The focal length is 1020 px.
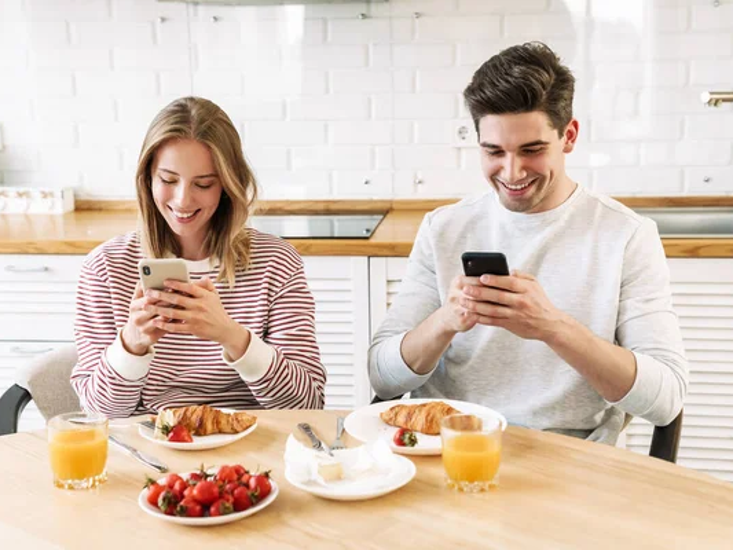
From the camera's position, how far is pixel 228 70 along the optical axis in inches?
140

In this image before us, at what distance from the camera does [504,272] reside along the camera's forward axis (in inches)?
69.0

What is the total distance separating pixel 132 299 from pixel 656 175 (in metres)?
2.08

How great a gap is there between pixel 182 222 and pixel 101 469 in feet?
2.31

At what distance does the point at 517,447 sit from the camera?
5.41 feet

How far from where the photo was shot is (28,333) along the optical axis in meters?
3.18

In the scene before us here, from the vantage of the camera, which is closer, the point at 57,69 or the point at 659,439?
the point at 659,439

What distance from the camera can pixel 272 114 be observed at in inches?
140

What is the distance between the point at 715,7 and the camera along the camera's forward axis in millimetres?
3265

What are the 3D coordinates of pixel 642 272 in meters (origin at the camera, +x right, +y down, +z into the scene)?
(0.55, 0.00, 2.01)

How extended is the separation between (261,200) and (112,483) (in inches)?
84.8

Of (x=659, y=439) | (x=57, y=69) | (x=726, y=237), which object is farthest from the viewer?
(x=57, y=69)

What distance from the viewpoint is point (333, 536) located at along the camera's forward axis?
1.35 m

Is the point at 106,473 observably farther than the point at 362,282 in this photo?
No

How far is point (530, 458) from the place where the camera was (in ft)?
5.25

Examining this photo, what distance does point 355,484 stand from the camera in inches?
58.7

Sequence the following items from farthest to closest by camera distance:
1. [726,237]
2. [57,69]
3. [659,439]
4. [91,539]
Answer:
[57,69]
[726,237]
[659,439]
[91,539]

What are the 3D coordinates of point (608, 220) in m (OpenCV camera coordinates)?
(0.49, -0.11, 2.06)

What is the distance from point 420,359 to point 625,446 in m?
1.32

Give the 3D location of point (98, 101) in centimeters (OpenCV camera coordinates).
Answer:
(-96, -62, 363)

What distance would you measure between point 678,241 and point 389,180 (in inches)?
42.1

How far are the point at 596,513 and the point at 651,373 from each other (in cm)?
50

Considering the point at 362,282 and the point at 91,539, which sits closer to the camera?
the point at 91,539
